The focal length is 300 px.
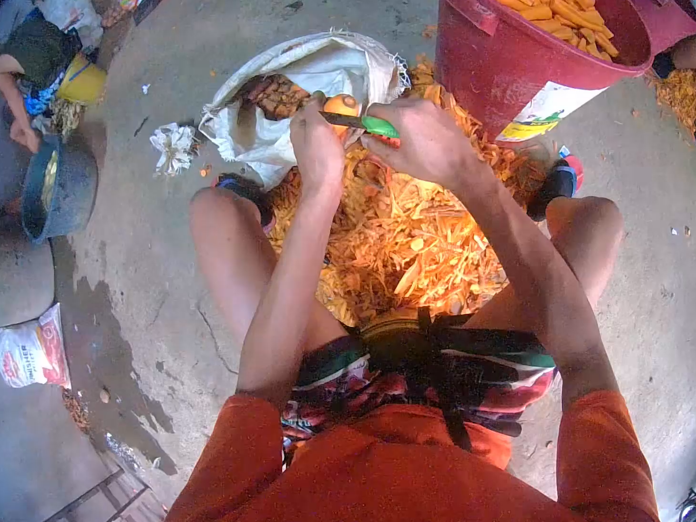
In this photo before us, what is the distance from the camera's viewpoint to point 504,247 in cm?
29.5

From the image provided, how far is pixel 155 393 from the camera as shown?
0.983 metres

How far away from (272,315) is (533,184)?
808mm

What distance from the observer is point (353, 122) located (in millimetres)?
310

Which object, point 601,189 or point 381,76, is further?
point 601,189

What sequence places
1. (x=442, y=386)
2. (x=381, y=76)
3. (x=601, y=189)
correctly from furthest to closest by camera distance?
1. (x=601, y=189)
2. (x=381, y=76)
3. (x=442, y=386)

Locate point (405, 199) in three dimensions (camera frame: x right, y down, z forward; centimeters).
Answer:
(12.1, -13.0, 60.8)

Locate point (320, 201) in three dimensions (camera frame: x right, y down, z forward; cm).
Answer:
(-2.9, -6.3, 30.8)

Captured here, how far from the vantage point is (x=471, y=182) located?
0.293 metres

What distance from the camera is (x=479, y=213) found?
0.300 metres

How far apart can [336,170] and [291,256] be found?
102 mm

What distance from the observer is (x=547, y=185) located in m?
0.722

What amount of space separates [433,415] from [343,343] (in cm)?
17.5

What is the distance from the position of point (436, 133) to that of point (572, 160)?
76.9 centimetres

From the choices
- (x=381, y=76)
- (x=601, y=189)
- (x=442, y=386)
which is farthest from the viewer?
(x=601, y=189)

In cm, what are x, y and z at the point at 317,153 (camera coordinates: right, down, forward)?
(-3.2, -11.2, 29.3)

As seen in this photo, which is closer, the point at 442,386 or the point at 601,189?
the point at 442,386

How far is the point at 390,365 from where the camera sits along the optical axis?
443 millimetres

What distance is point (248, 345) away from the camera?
0.311 m

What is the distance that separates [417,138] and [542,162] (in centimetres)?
69.7

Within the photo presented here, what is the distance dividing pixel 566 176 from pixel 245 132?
3.208 feet

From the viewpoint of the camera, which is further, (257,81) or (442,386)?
(257,81)

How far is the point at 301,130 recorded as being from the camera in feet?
0.988
